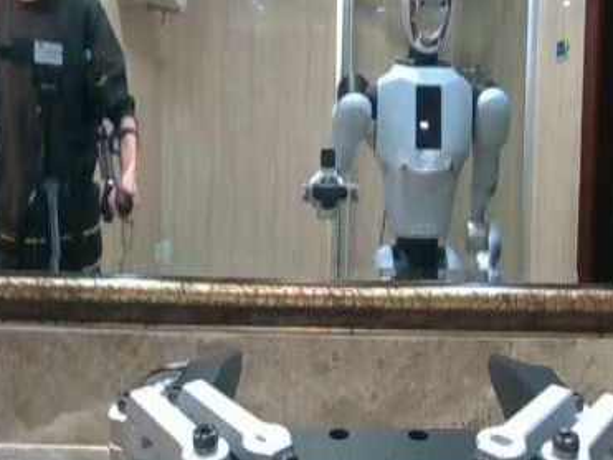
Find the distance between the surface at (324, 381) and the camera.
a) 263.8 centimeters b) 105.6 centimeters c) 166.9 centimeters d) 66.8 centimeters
d
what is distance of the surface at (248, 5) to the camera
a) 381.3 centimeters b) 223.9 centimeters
b
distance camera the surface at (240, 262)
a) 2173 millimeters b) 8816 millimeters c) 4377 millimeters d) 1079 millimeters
a
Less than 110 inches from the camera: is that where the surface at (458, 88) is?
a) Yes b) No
a
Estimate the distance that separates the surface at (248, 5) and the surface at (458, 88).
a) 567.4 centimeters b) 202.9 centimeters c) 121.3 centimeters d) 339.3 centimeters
c
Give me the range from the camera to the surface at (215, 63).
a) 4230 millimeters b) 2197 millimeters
b
